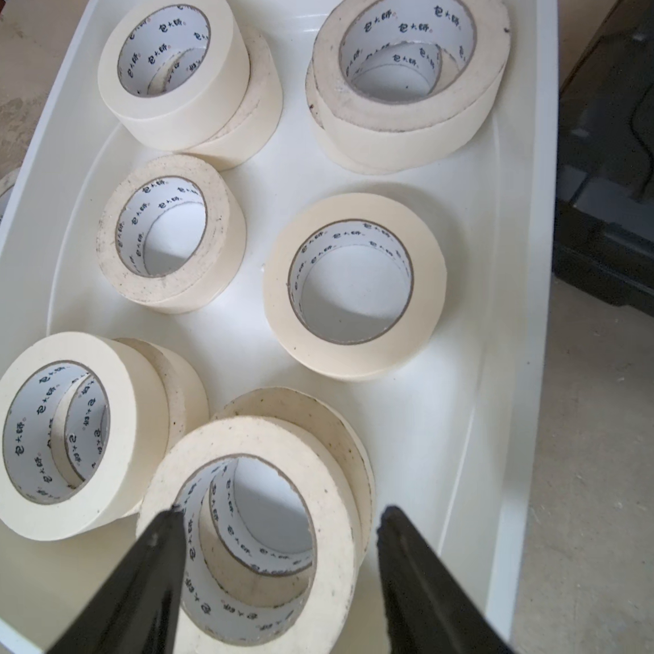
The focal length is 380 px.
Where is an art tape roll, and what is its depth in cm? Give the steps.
Location: (173, 181)
Opposite edges: (109, 281), (231, 192)
Size in pixels = √((231 - 109)² + (281 - 192)²) = 151 px
Actual size ≈ 11.5 cm
Depth = focal length · actual size / size in pixels = 380 · 11.5 / 151 = 28.9 cm
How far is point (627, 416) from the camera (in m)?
0.22
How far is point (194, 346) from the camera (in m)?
0.31
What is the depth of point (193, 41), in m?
0.33
